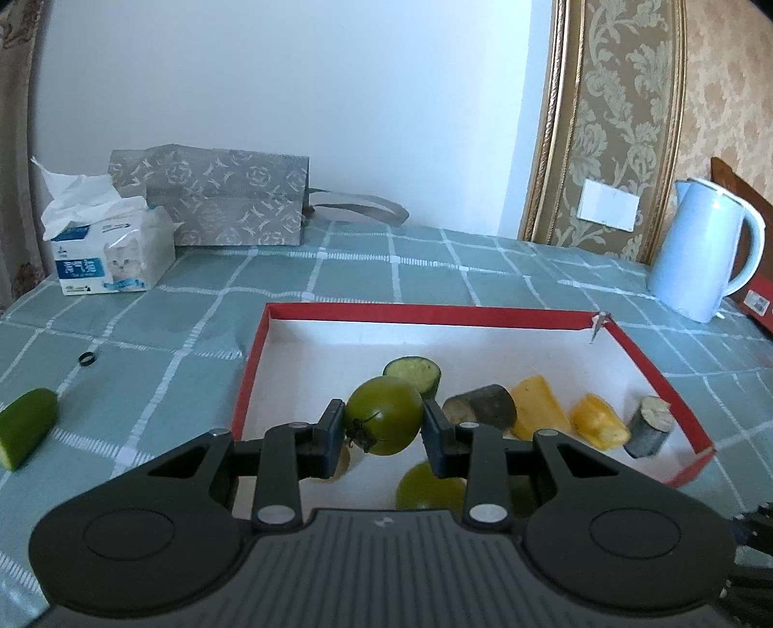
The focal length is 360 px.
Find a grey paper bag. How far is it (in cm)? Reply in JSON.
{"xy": [226, 197], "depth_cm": 41.8}
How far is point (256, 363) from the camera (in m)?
0.226
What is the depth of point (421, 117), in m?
0.655
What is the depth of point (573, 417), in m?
0.230
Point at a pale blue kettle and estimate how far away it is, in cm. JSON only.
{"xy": [675, 273], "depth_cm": 46.6}
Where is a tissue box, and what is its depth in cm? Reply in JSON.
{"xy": [124, 253], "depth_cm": 29.7}
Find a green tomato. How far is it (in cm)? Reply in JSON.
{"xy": [385, 410], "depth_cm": 13.3}
